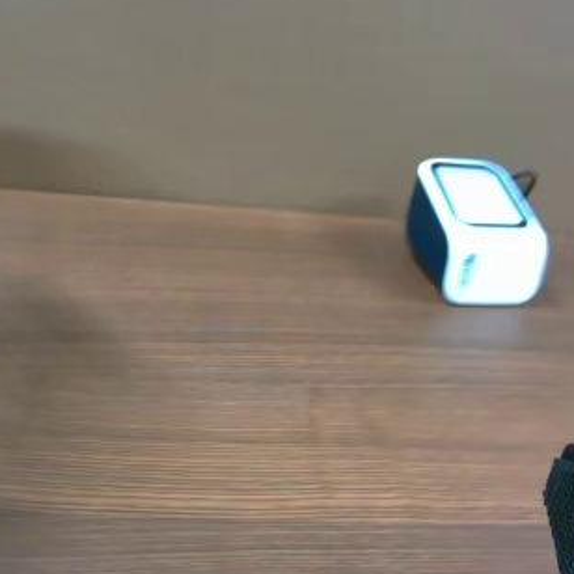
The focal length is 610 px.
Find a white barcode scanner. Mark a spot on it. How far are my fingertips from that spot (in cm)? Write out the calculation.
Where the fingertips would meet: pixel (244, 478), depth ≈ 9.5 cm
White barcode scanner: pixel (476, 232), depth ≈ 48.6 cm
Ahead = object depth - fingertip depth = 48.6 - 9.5 = 39.1 cm
Right of the fingertips ≈ 18.3 cm
Down from the fingertips ≈ -6.0 cm
Distance = sqrt(ahead^2 + right^2 + down^2) = sqrt(39.1^2 + 18.3^2 + (-6.0)^2) = 43.6 cm
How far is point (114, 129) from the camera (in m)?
0.584
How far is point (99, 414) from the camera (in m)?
0.348
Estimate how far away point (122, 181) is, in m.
0.610
